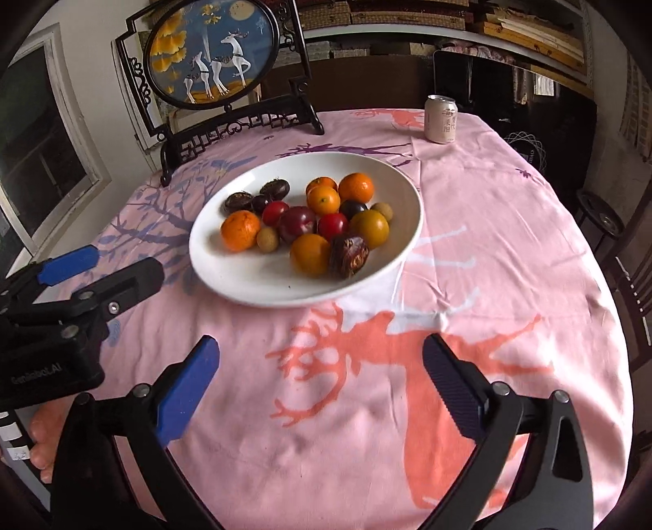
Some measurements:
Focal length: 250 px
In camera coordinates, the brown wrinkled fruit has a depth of 8 inches.
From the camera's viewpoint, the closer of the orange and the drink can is the orange.
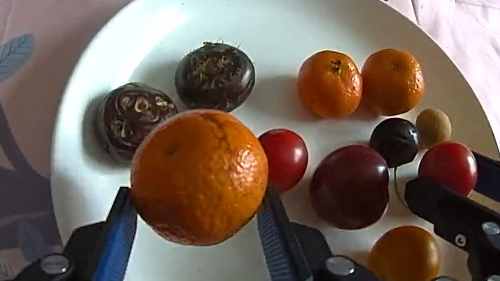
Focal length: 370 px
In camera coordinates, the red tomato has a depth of 6 inches.
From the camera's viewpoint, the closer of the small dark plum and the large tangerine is the large tangerine.
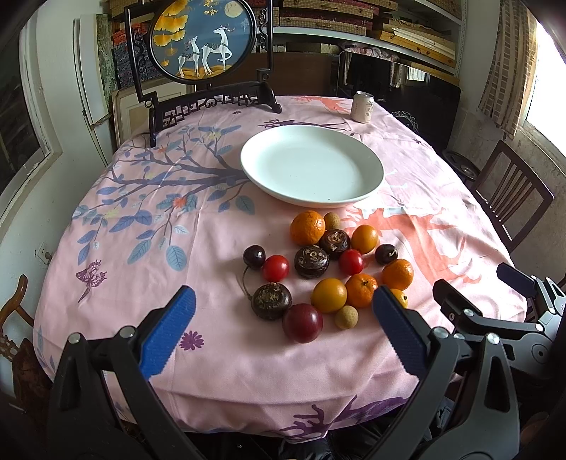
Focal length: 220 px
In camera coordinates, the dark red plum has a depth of 7 inches.
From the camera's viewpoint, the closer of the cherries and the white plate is the cherries.
